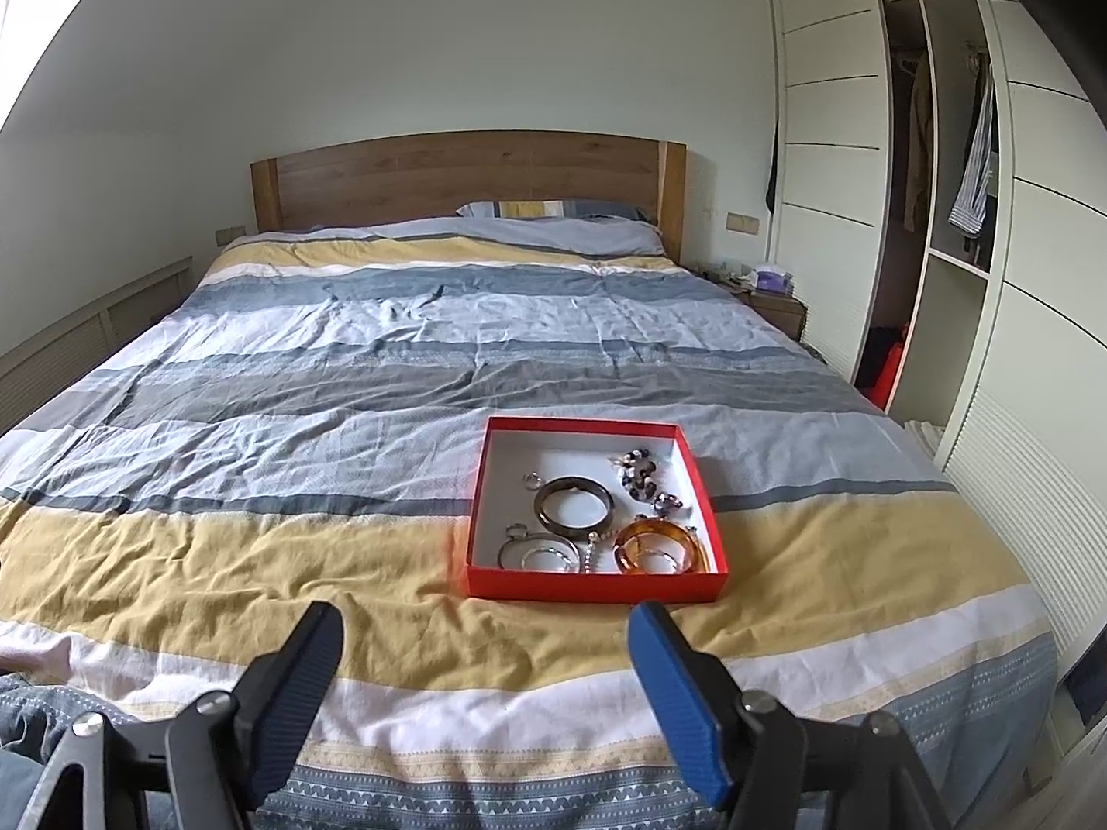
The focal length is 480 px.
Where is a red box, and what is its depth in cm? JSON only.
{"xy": [555, 449], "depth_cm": 51.4}
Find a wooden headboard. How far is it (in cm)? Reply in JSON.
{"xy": [391, 179], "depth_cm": 167.6}
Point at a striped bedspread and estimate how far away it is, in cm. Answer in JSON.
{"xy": [280, 449], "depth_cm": 52.8}
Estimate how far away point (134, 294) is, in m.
1.54
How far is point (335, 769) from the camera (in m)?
0.24
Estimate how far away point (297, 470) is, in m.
0.50
